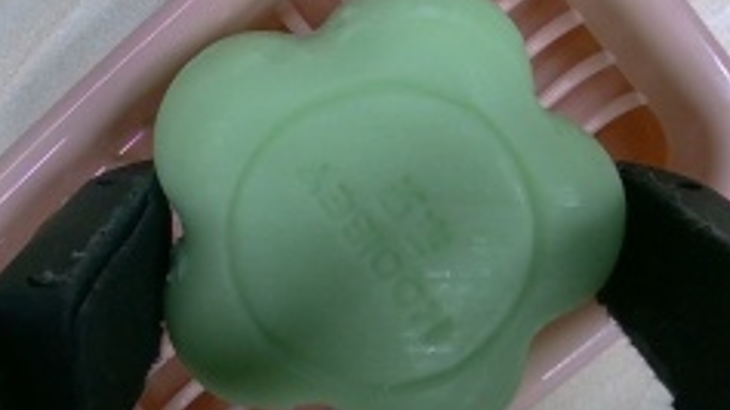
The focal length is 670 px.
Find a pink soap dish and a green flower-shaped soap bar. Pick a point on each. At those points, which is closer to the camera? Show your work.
Pink soap dish: at (648, 87), depth ~ 10.9 cm
Green flower-shaped soap bar: at (398, 205), depth ~ 7.4 cm
Depths: 7.4 < 10.9
Answer: green flower-shaped soap bar
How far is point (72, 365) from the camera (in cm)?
6.6
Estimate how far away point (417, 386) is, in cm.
7.5
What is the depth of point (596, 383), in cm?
14.1
